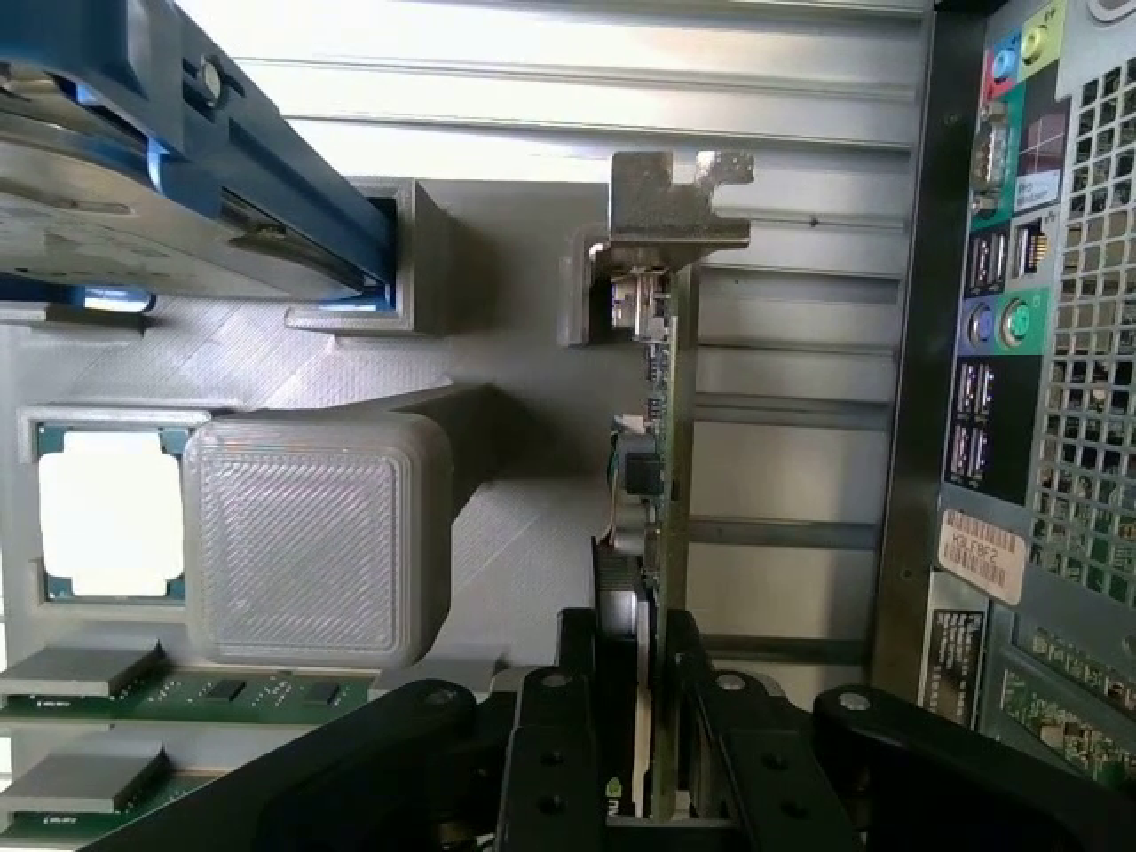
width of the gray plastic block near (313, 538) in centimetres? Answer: about 3 cm
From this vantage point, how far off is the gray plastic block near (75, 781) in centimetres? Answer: about 21 cm
